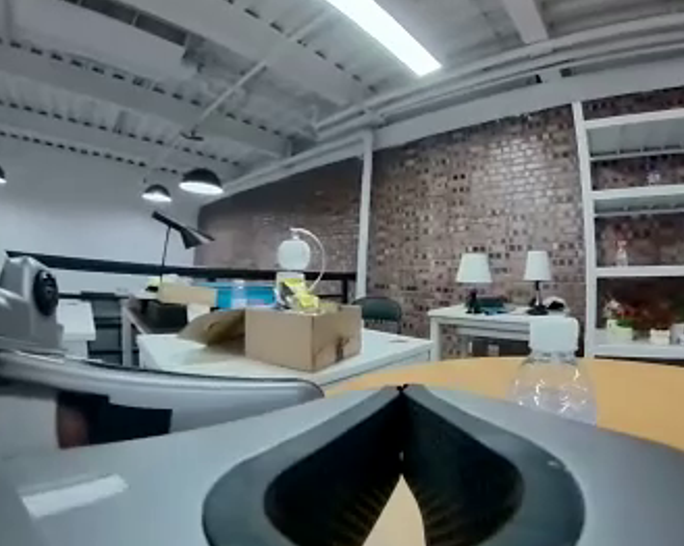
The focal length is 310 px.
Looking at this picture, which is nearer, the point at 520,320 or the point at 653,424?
the point at 653,424

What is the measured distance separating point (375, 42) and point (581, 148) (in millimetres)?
1944

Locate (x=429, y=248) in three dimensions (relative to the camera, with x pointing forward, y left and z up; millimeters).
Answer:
(2759, -792, 222)

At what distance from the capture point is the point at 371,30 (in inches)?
57.42

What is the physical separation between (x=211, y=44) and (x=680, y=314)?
155.45 inches

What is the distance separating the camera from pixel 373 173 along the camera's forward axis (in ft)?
10.735

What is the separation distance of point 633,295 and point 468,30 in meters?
2.367

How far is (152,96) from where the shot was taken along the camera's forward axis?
10.161 ft

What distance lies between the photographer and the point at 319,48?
7.935 ft

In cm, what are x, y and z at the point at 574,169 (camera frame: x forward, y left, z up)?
(181.3, -169.9, 74.8)

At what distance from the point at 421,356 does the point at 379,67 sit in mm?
2765

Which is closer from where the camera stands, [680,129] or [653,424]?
[653,424]

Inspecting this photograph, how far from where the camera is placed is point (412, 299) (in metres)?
2.882

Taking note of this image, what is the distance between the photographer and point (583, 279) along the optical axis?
5.918 ft

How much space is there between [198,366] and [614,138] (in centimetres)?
228.3

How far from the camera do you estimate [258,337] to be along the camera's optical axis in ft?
2.640

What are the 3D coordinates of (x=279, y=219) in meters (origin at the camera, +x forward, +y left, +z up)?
(4.532, 0.917, 0.772)

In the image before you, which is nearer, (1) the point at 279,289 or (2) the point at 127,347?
(1) the point at 279,289

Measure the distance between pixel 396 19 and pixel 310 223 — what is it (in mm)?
2834

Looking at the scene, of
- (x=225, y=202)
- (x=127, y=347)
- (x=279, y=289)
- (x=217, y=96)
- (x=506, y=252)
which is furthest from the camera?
(x=225, y=202)

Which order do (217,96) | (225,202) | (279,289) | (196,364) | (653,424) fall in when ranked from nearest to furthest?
(653,424)
(196,364)
(279,289)
(217,96)
(225,202)

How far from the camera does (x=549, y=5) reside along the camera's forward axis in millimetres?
1425

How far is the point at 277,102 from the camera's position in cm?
306.7
